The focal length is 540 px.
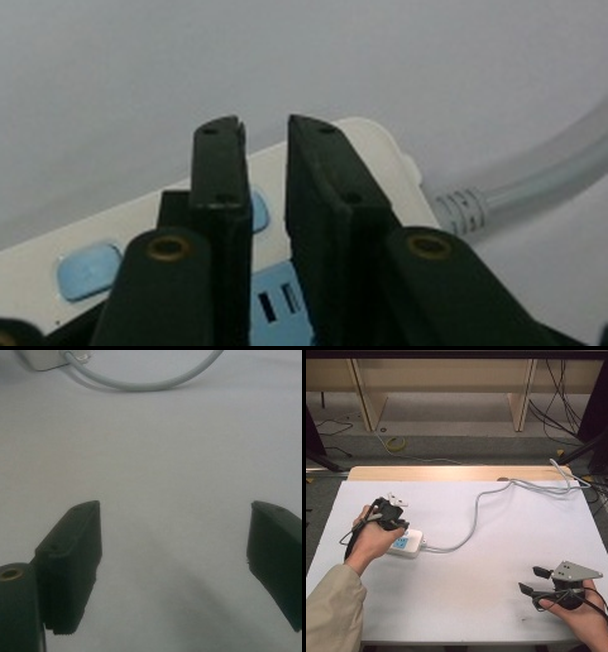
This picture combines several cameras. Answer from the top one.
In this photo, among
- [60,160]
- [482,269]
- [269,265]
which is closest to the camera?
[482,269]

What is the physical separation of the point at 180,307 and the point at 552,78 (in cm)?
17.6

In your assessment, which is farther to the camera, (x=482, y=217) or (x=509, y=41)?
(x=509, y=41)

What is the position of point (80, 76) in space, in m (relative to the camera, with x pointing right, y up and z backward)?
(-0.085, 0.037, -0.193)

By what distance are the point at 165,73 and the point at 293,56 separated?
0.05 meters

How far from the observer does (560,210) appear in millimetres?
186

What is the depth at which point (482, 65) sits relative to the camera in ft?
0.65

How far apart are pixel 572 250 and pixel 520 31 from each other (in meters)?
0.08

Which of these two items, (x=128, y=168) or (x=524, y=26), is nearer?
(x=128, y=168)

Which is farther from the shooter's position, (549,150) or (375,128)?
(549,150)

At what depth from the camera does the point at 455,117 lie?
193mm

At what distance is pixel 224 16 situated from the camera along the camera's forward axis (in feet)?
0.66

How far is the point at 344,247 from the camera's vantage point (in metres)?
0.08

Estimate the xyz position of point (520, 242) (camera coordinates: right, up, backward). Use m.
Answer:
(0.066, -0.021, -0.183)

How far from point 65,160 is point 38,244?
0.154ft

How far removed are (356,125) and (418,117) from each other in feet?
0.14

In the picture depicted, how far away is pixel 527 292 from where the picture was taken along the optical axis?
0.18 m

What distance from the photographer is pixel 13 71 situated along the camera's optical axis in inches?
7.61

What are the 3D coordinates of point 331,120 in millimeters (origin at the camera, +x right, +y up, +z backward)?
(9, 19, -192)

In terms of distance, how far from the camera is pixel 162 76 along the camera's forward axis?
19.4 cm

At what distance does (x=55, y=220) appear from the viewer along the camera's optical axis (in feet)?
0.58

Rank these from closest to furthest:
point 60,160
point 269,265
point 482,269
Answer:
point 482,269, point 269,265, point 60,160

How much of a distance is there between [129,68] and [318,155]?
0.13m
